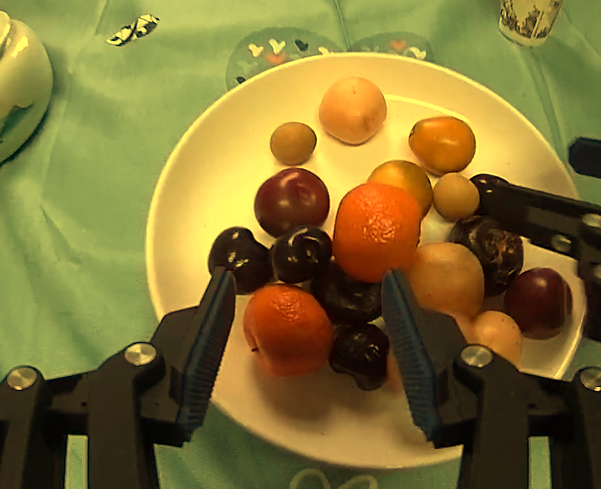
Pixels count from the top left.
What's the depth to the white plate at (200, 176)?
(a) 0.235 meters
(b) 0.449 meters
(a)
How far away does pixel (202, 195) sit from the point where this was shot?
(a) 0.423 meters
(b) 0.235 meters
(b)
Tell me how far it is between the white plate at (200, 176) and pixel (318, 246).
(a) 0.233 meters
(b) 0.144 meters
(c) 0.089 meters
(c)
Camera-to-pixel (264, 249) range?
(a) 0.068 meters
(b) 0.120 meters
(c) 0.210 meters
(c)
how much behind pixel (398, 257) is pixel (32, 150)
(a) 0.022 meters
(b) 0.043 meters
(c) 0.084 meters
(c)
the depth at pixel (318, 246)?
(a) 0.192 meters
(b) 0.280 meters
(a)
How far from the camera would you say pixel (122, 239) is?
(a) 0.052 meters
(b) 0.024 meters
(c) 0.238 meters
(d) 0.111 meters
(c)
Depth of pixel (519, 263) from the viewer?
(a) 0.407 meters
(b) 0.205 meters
(b)
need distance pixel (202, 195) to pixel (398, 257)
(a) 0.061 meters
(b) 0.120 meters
(b)
